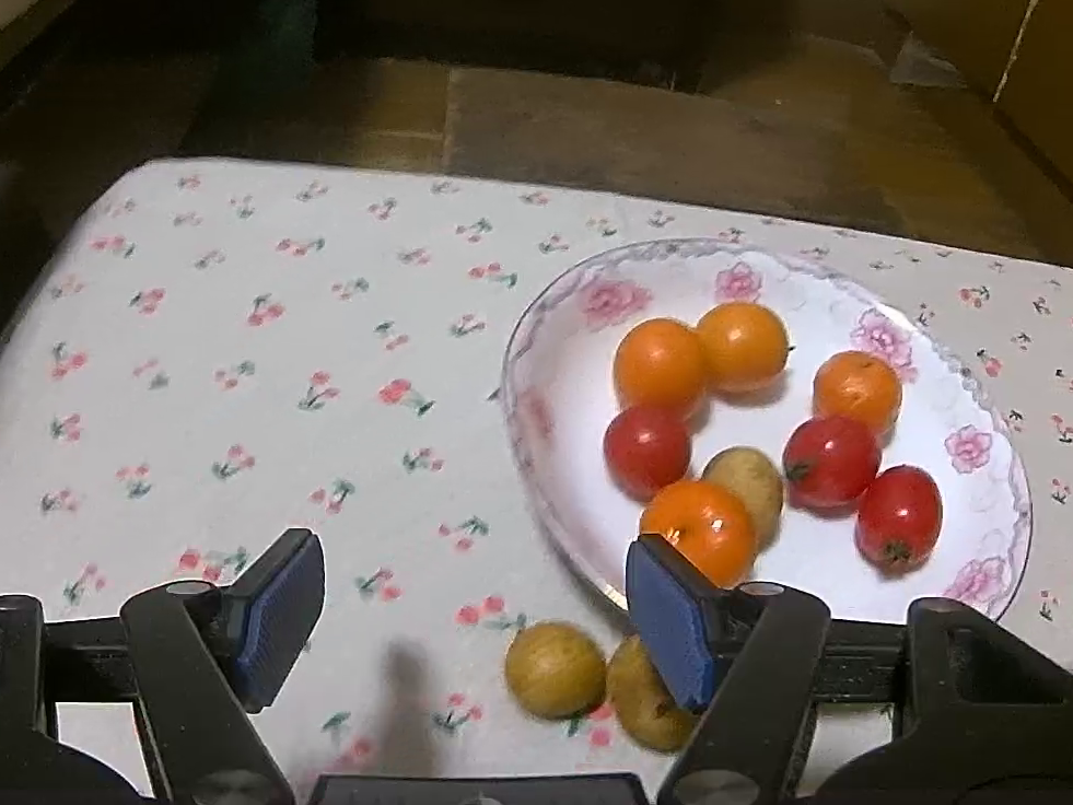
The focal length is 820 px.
The speckled yellow fruit located at (551, 660) is how far from the camera in inches? Leave out the unit.
=> 7.6
What's the depth to the white floral plate in inches? Leave out the unit.
=> 10.3
What does the speckled yellow fruit located at (551, 660) measure across in inches? Leave out the unit.
=> 1.0
Estimate how far the speckled yellow fruit located at (551, 660) lies from the white floral plate located at (558, 398) in the physical scene. I need it in inches. Leave out the unit.
=> 3.7
